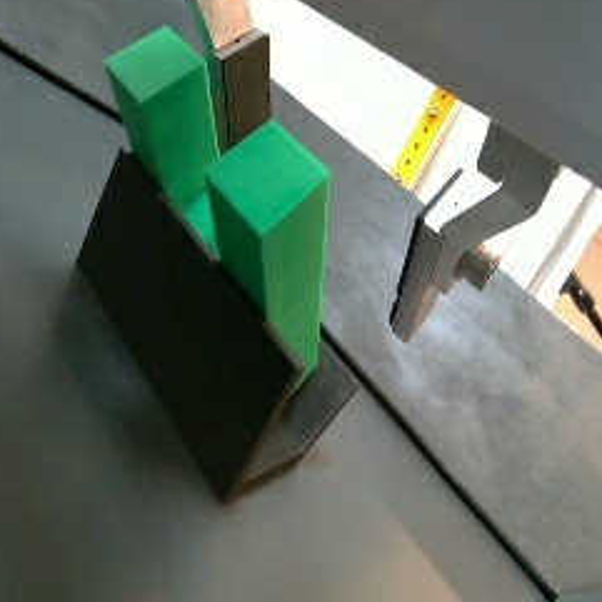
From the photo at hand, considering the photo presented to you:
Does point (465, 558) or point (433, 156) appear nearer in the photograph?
point (465, 558)

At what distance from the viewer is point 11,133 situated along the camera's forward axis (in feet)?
0.798

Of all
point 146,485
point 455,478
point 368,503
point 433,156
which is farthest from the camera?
point 433,156

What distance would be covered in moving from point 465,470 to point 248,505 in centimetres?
23.9

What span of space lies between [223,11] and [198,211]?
0.066m

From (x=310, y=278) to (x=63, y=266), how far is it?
118 millimetres

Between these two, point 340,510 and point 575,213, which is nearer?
point 340,510

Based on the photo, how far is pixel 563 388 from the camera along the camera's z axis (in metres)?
0.363

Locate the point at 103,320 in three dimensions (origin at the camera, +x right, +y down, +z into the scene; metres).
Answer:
(-0.087, 0.007, 0.170)

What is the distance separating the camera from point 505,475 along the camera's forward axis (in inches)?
12.72

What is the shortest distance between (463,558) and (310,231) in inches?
7.76

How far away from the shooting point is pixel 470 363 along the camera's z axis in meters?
0.371

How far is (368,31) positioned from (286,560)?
0.129m

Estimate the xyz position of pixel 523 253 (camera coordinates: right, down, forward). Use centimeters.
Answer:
(27.1, -4.3, 47.9)

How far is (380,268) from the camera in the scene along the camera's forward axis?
419 millimetres

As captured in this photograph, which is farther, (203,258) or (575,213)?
(575,213)

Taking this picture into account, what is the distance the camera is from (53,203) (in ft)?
0.709

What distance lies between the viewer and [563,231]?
1.501ft

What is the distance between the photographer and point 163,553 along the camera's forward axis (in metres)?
0.111

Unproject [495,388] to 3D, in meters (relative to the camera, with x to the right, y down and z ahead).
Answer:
(0.179, 0.060, 0.360)

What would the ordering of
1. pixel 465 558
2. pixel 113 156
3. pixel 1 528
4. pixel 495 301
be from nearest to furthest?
pixel 1 528 → pixel 465 558 → pixel 113 156 → pixel 495 301

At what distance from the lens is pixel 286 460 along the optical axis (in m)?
0.174

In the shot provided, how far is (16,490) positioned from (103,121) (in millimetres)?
397
